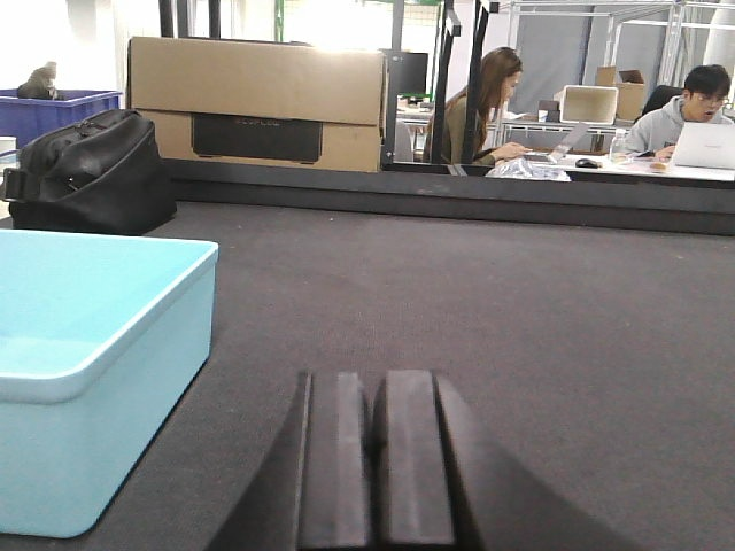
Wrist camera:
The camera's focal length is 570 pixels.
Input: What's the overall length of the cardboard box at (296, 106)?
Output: Roughly 468 millimetres.
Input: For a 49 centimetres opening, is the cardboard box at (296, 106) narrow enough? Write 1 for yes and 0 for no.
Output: 1
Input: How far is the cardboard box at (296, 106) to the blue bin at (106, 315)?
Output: It's about 667 millimetres.
